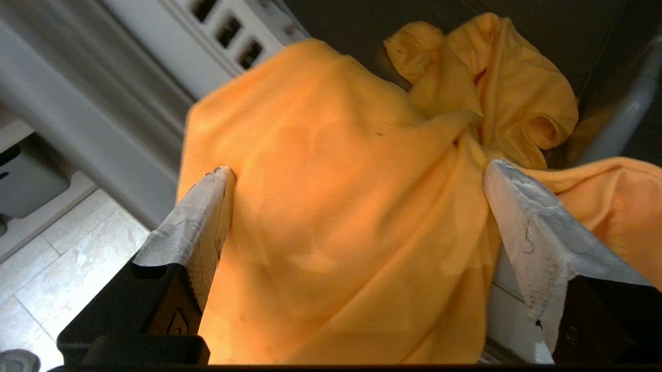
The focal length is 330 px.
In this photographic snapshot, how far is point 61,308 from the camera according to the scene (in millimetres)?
1321

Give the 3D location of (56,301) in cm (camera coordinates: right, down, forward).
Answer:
(-110.3, 46.5, 133.2)

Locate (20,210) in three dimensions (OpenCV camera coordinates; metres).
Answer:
(-1.245, 0.098, 1.331)

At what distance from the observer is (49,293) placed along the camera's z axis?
1.34 metres

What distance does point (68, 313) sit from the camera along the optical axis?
4.309 ft

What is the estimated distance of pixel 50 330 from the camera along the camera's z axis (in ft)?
4.21

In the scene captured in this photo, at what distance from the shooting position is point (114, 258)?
1412mm

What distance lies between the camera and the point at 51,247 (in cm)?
142.0

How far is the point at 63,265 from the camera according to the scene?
139.1 centimetres

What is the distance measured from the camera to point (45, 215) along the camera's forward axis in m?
1.42

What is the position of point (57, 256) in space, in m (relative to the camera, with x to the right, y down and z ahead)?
(-1.161, 0.300, 1.404)

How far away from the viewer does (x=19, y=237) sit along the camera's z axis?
4.527 ft
